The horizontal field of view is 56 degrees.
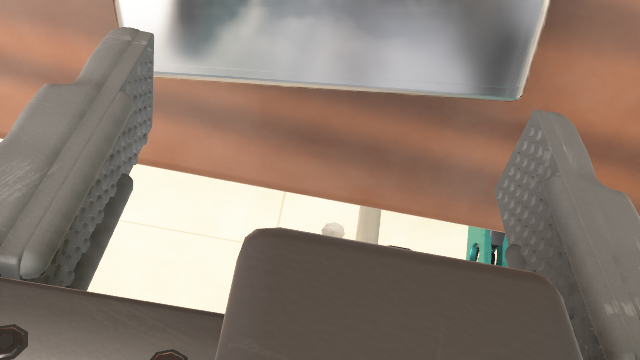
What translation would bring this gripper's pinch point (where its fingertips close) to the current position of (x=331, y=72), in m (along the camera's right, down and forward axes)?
(-0.001, -0.015, 0.018)

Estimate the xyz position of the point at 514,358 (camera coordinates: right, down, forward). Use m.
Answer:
(0.016, 0.015, 0.050)

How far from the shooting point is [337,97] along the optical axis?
0.22 m

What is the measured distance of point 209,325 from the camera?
72 mm

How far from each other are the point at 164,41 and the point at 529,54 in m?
0.10

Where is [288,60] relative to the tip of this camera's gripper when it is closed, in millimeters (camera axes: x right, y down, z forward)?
(-14, -18, 17)

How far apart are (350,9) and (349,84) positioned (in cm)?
2.3

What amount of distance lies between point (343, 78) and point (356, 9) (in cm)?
2.1

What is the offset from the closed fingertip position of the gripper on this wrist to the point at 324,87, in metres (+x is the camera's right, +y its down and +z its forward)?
(-0.003, -0.011, 0.022)

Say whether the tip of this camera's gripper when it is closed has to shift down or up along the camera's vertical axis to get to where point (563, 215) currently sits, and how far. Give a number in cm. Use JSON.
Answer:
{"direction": "down", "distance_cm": 2.4}

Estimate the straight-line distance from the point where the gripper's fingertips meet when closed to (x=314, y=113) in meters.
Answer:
0.07

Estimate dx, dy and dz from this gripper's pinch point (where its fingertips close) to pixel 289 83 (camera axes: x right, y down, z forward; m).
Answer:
(-0.014, -0.012, 0.022)

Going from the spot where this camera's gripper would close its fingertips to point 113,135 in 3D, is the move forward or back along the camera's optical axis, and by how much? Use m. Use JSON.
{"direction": "back", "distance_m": 0.042}

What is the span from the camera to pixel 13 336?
66mm

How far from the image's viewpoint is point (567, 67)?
20.9 centimetres

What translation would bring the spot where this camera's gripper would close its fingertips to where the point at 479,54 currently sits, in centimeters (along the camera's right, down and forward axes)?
(4.0, -1.9, 1.2)

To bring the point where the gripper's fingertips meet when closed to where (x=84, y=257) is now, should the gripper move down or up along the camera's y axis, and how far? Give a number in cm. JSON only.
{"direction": "down", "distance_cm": 3.1}

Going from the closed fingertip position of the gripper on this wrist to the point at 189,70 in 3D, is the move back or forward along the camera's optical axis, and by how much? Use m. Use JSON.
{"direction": "forward", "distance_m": 0.020}

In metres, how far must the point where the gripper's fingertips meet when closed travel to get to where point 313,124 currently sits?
0.07

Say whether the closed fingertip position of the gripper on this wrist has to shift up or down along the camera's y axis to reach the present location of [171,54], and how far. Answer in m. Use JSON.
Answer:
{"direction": "up", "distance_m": 0.020}
